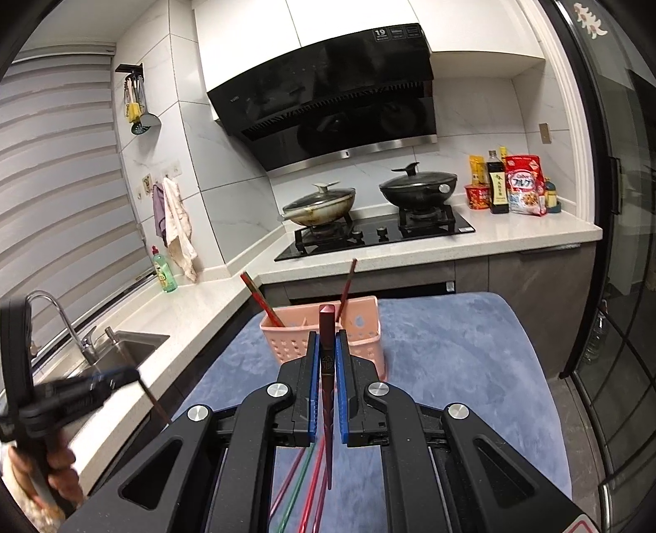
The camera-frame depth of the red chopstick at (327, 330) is 107 millimetres.
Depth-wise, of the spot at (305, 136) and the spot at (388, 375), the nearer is the spot at (388, 375).
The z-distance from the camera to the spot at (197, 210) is 885 millimetres.
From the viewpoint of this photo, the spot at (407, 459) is 46 millimetres away.
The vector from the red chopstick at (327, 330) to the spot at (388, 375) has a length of 369 millimetres.
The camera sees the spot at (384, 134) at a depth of 1061 millimetres.
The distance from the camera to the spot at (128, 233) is 937 millimetres.
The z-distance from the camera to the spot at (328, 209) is 980 millimetres.
